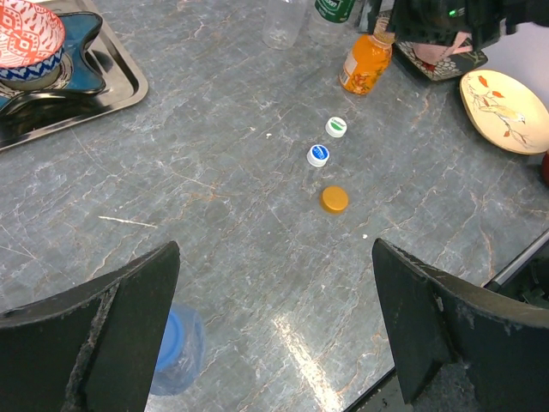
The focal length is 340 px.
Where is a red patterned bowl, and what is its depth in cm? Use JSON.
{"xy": [31, 29], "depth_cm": 43.7}
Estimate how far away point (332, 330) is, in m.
0.40
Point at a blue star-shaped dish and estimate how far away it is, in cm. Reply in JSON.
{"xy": [77, 81], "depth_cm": 42.4}
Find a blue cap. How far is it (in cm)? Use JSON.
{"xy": [174, 332], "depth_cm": 16.5}
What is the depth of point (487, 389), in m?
0.07
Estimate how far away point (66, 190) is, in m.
0.40
